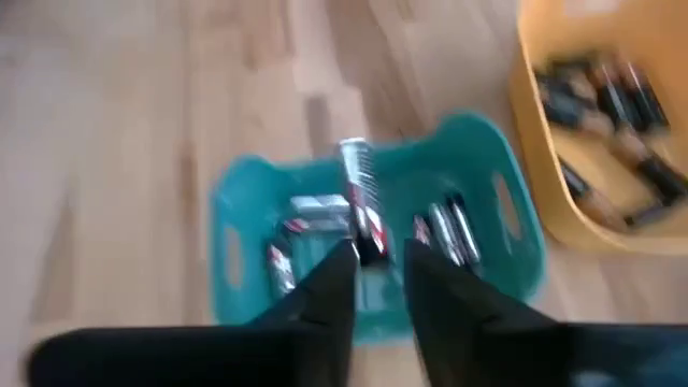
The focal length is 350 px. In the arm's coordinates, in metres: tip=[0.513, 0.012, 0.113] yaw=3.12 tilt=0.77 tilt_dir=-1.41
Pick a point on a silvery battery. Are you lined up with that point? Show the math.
Silvery battery: pixel (445, 232)
Where the gripper would land if it went straight down: (397, 295)
Offset right in the picture ≈ 0.031 m
Offset up in the picture ≈ 0.035 m
Picture right, in the arm's axes = (cos(yaw), sin(yaw)) = (cos(3.12), sin(3.12)) = (-1.000, 0.022)
Picture up, in the arm's axes = (-sin(yaw), cos(yaw)) = (-0.022, -1.000)
Move = offset right × picture right + offset up × picture up = 0.031 × (-1.000, 0.022) + 0.035 × (-0.022, -1.000) = (-0.032, -0.034) m
Target = tip + move = (0.513, 0.012) + (-0.032, -0.034) = (0.481, -0.022) m
Length of the move = √((-0.032)² + (-0.034)²) = 0.047 m
Lined up (within 0.02 m)? 0.047 ≥ 0.02, so no
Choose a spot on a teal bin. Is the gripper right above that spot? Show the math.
Teal bin: pixel (459, 161)
Where the gripper would land if it went straight down: (397, 295)
Offset right in the picture ≈ 0.041 m
Offset up in the picture ≈ 0.073 m
Picture right, in the arm's axes = (cos(yaw), sin(yaw)) = (cos(3.12), sin(3.12)) = (-1.000, 0.022)
Picture up, in the arm's axes = (-sin(yaw), cos(yaw)) = (-0.022, -1.000)
Move = offset right × picture right + offset up × picture up = 0.041 × (-1.000, 0.022) + 0.073 × (-0.022, -1.000) = (-0.043, -0.072) m
Target = tip + move = (0.513, 0.012) + (-0.043, -0.072) = (0.470, -0.060) m
Length of the move = √((-0.043)² + (-0.072)²) = 0.084 m
Lined up (within 0.02 m)? 0.084 ≥ 0.02, so no
